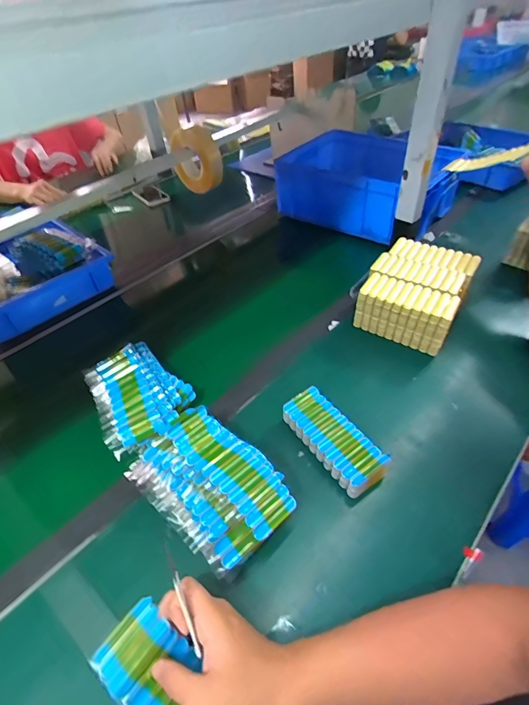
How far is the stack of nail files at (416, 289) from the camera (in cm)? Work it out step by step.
Opposite edges: (432, 244), (394, 342)
Physical size: about 19.9 cm
Size in the image = sqrt((432 - 394)^2 + (342 - 244)^2) = 105 px
Focal length: about 370 px
Distance = focal length * physical size / size in the image = 370 * 19.9 / 105 = 70.1 cm
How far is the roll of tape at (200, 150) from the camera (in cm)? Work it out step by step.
Opposite edges: (196, 125), (196, 194)
Physical size: about 17.9 cm
Size in the image = 194 - 125 = 69 px
Distance = focal length * physical size / size in the image = 370 * 17.9 / 69 = 96.0 cm
